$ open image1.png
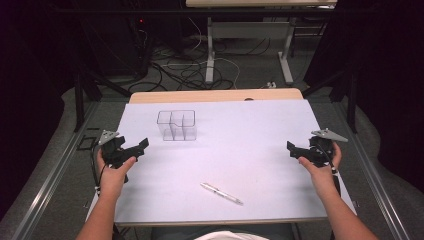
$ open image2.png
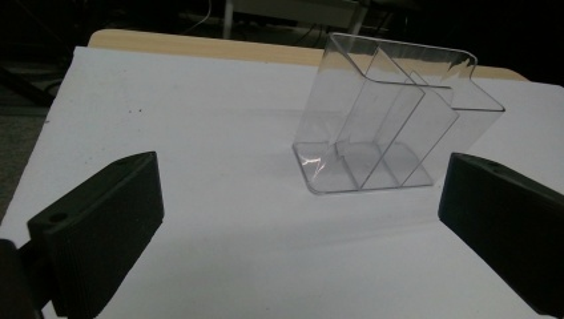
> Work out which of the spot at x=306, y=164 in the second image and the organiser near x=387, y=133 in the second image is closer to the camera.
Should be the organiser near x=387, y=133 in the second image.
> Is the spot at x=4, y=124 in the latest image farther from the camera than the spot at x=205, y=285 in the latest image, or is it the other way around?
The spot at x=4, y=124 in the latest image is the more distant one.
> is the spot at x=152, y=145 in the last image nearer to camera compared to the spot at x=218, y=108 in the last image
Yep.
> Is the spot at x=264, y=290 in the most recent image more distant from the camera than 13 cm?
Yep.
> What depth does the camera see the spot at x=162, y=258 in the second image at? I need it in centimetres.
16.7 cm from the camera.
